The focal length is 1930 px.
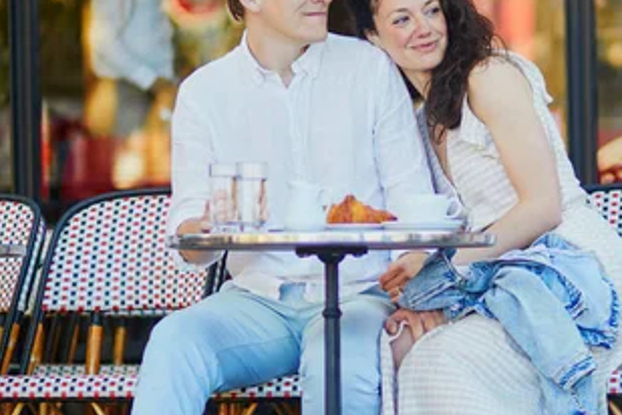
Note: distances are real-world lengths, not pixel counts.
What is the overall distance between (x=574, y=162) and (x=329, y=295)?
2324 mm

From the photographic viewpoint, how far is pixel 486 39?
4.46m

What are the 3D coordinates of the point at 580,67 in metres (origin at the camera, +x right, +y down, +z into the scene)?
(0.88, -0.46, 6.26)

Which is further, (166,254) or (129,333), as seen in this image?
(129,333)

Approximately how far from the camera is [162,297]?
17.6ft

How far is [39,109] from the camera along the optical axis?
691 cm

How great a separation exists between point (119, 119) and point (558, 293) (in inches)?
135

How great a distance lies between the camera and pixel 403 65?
4544 mm

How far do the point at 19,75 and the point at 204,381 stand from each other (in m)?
2.87

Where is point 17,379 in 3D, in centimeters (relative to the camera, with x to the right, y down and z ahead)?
(-72, 43, 480)

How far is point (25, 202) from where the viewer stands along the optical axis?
5751mm

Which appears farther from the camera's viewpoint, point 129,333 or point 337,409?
point 129,333

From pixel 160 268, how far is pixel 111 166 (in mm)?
1975

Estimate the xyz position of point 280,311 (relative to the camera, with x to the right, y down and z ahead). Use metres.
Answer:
(-0.07, 0.24, 4.55)

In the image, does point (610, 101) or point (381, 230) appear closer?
point (381, 230)

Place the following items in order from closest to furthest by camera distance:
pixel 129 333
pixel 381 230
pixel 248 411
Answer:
1. pixel 381 230
2. pixel 248 411
3. pixel 129 333

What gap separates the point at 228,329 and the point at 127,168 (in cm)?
302

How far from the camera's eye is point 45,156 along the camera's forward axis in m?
7.10

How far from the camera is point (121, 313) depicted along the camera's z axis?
17.9 ft

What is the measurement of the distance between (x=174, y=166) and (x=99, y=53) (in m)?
2.91

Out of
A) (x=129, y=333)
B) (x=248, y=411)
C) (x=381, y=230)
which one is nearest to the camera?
(x=381, y=230)

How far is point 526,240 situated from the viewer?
431 cm

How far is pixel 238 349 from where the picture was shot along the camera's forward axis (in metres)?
4.39
